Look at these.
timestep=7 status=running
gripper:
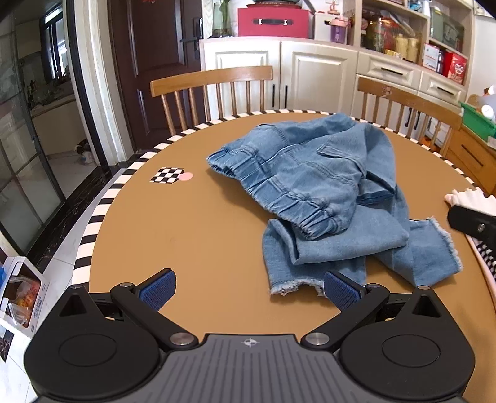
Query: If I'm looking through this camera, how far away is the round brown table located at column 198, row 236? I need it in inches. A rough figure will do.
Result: 12
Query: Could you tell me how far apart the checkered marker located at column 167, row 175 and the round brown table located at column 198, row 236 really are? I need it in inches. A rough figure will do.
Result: 7
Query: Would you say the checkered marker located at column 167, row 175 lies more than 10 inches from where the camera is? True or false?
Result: true
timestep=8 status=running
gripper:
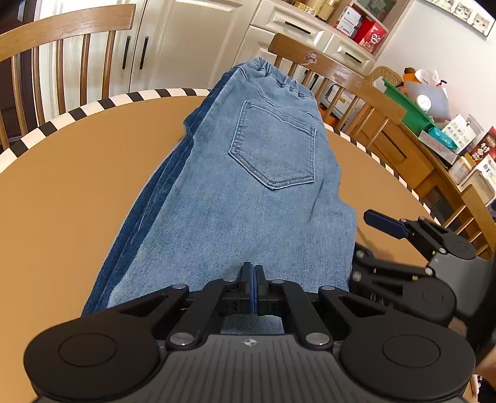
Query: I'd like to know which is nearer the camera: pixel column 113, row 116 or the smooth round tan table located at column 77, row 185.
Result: smooth round tan table located at column 77, row 185
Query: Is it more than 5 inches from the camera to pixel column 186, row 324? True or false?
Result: false
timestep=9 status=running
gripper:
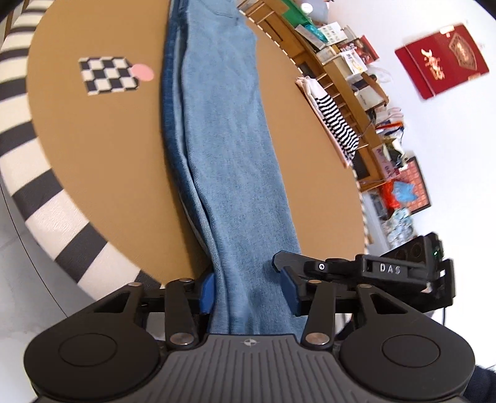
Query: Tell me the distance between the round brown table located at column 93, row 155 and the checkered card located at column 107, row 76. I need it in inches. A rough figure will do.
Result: 3
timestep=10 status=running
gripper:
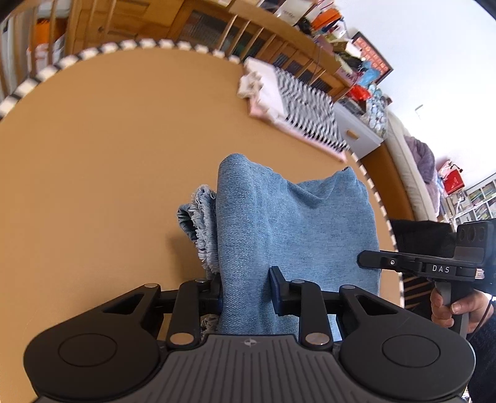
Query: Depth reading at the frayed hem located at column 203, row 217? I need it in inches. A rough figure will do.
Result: 5
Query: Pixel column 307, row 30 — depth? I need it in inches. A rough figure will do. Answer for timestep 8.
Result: 32
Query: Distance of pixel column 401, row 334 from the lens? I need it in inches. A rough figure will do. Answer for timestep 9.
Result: 2
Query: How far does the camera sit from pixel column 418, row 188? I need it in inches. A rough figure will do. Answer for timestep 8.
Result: 29
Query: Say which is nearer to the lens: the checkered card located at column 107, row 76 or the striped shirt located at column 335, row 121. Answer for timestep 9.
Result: checkered card
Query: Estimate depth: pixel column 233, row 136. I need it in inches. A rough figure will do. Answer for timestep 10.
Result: 14
